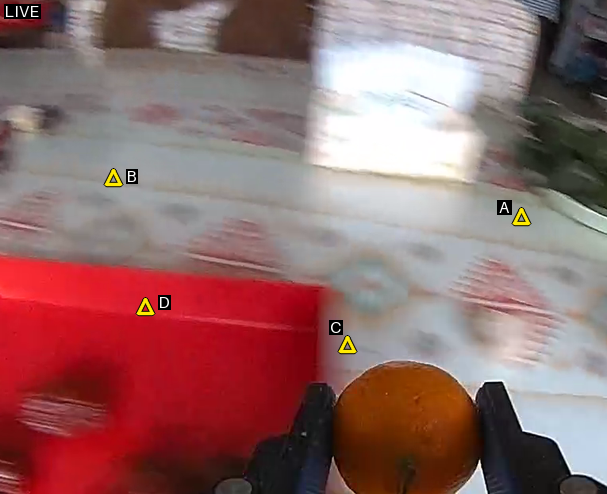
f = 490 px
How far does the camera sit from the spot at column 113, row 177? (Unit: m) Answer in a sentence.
The spot at column 113, row 177 is at a depth of 0.390 meters.
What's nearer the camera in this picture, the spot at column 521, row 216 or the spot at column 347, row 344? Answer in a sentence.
Of the spot at column 521, row 216 and the spot at column 347, row 344, nearest the camera position is the spot at column 347, row 344.
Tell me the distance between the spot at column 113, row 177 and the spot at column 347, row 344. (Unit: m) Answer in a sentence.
Measured point to point, the spot at column 113, row 177 and the spot at column 347, row 344 are 0.249 meters apart.
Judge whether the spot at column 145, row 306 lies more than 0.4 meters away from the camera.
no
